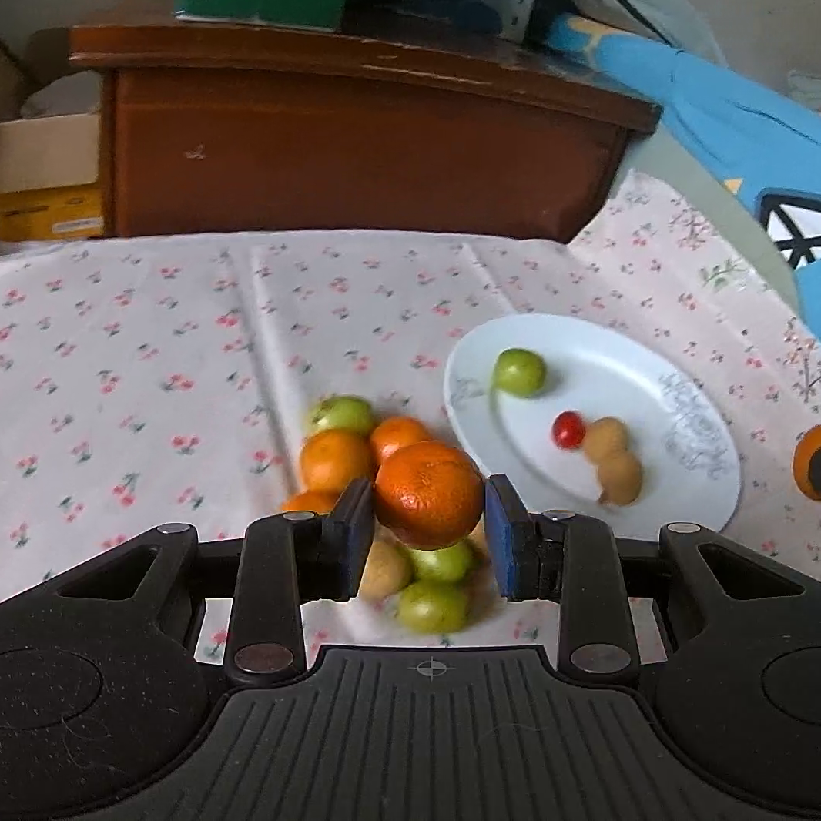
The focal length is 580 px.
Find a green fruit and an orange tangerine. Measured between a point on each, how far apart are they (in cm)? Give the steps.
Green fruit: pixel (519, 371), depth ≈ 34.2 cm
Orange tangerine: pixel (430, 496), depth ≈ 14.2 cm
Gap across the image ≈ 5.7 cm
Depth gap = 34.2 − 14.2 = 20.0 cm
Straight-line distance = √(gap across the image² + depth gap²) = √(5.7² + 20.0²) = 20.8 cm
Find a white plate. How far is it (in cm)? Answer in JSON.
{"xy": [624, 373], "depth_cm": 40.6}
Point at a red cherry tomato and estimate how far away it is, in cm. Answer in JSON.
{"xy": [568, 430], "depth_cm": 32.3}
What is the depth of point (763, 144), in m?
0.382
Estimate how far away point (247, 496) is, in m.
0.257
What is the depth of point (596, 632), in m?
0.066
